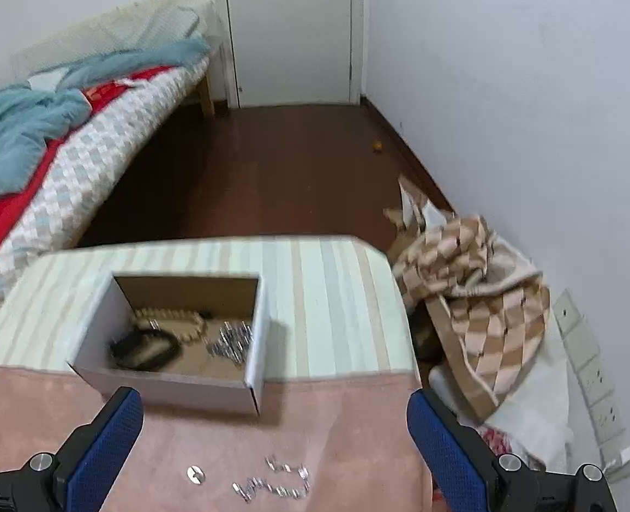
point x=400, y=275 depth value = 0.75 meters.
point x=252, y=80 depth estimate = 2.09 meters.
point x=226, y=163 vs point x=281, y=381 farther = Point x=226, y=163.
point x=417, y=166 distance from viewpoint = 1.50 meters.
